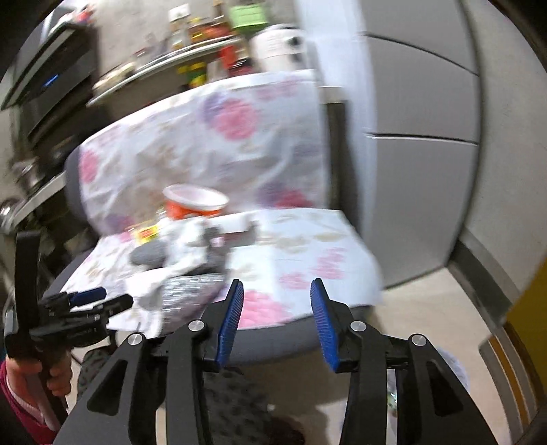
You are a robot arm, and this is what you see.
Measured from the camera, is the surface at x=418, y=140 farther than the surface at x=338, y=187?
No.
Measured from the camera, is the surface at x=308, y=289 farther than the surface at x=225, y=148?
No.
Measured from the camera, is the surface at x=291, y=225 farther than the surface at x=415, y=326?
No.
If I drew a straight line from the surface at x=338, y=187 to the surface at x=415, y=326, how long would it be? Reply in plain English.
Approximately 60.6 centimetres.
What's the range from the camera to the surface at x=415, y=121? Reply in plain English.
Roughly 41.0 centimetres.
